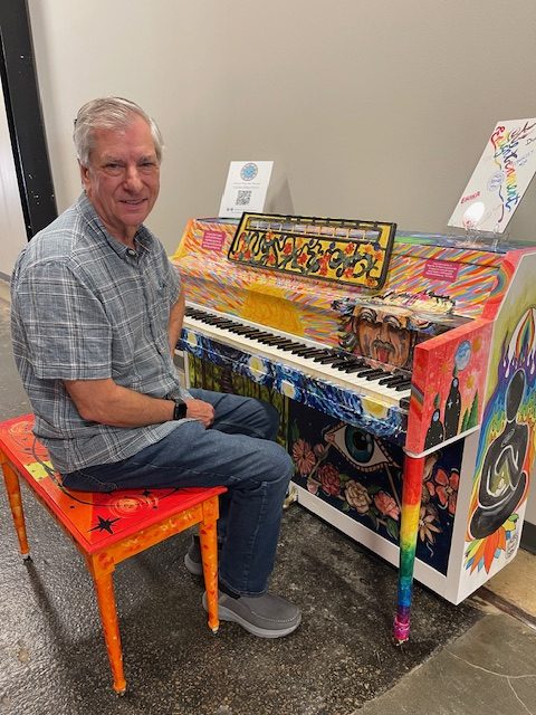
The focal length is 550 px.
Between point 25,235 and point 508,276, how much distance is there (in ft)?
17.6

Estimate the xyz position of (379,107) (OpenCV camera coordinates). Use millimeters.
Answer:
(406, -911, 2014)

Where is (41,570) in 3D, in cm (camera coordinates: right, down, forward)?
(-78, 73, 190)

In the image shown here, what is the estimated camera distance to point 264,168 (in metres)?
2.32

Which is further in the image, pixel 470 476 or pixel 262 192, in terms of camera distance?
pixel 262 192

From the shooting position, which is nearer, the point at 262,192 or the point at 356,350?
the point at 356,350

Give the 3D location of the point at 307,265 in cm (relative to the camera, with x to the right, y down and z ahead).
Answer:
(13, -30, 179)

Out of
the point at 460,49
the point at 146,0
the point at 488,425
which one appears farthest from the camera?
the point at 146,0

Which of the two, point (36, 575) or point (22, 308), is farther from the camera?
point (36, 575)

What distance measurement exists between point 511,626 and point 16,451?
1.55 m

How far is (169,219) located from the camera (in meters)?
3.40

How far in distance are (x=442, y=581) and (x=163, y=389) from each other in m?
1.03

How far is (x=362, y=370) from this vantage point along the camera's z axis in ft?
4.83

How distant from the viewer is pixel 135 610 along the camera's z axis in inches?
67.3

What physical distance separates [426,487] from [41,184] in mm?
4511

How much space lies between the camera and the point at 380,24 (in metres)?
1.93

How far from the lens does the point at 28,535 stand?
6.88ft

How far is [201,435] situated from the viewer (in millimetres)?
1417

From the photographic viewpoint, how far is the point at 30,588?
1.81m

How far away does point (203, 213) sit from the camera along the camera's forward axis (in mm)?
3072

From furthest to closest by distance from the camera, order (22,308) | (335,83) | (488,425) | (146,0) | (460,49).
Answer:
1. (146,0)
2. (335,83)
3. (460,49)
4. (488,425)
5. (22,308)

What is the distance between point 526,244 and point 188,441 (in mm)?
1133

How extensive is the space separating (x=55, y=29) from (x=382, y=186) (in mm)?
3326
